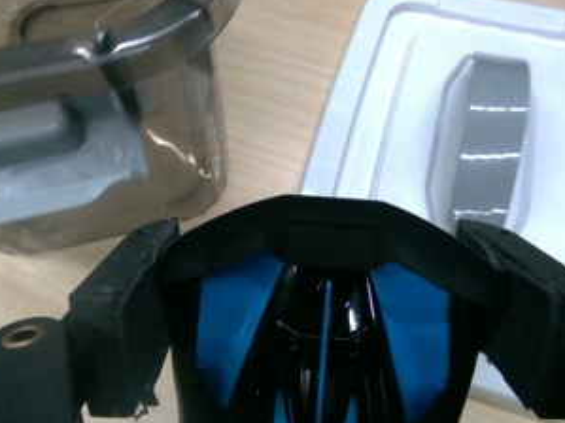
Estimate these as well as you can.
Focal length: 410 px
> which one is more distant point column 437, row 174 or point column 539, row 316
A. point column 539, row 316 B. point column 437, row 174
B
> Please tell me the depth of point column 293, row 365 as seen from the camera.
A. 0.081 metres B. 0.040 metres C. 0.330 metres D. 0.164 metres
A
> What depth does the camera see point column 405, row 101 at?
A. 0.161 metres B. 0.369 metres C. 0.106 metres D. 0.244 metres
D
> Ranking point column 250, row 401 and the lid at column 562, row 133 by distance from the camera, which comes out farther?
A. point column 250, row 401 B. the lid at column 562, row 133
B
